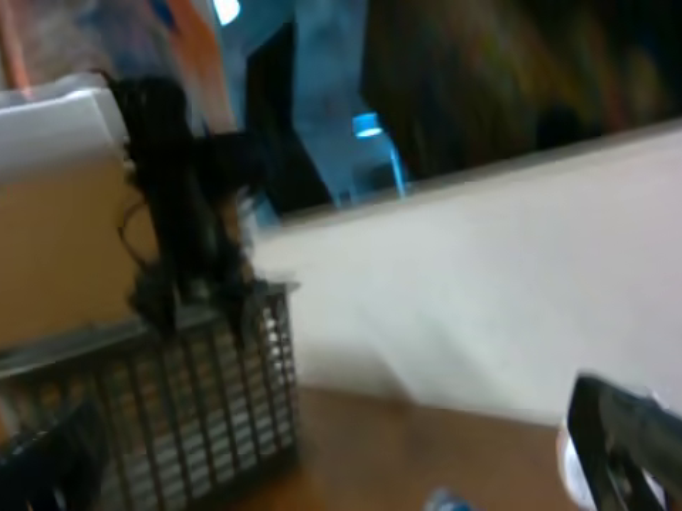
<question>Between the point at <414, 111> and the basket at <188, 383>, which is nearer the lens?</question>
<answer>The basket at <188, 383>.</answer>
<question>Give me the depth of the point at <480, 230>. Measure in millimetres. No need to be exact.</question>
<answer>702 millimetres.</answer>
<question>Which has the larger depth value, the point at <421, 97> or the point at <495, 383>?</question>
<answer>The point at <421, 97>.</answer>
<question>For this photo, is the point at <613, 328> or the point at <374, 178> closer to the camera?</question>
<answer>The point at <613, 328>.</answer>
